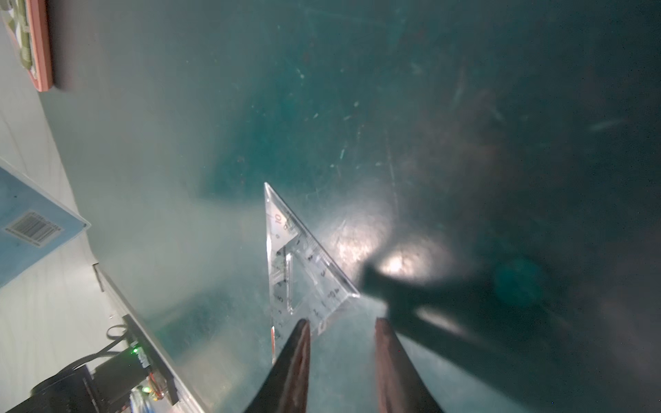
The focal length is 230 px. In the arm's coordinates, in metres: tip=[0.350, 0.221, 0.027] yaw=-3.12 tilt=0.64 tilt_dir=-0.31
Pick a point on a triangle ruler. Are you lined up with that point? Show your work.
Triangle ruler: at (314, 276)
Going straight down, the gripper lands at: (358, 309)
Gap right in the image ≈ -0.026 m
Gap up in the image ≈ 0.008 m
Image right, in the arm's axes = (cos(yaw), sin(yaw)) = (cos(-3.12), sin(-3.12)) = (-1.000, -0.022)
Image up, in the arm's axes = (-sin(yaw), cos(yaw)) = (0.022, -1.000)
Move = gap right × image right + gap up × image up = -0.026 × (-1.000, -0.022) + 0.008 × (0.022, -1.000) = (0.026, -0.007) m
New position = tip + move = (0.350, 0.221) + (0.026, -0.007) = (0.376, 0.214) m
Length of the move = √(0.026² + (-0.007)²) = 0.027 m
Lined up (within 0.02 m)? 0.027 ≥ 0.02, so no
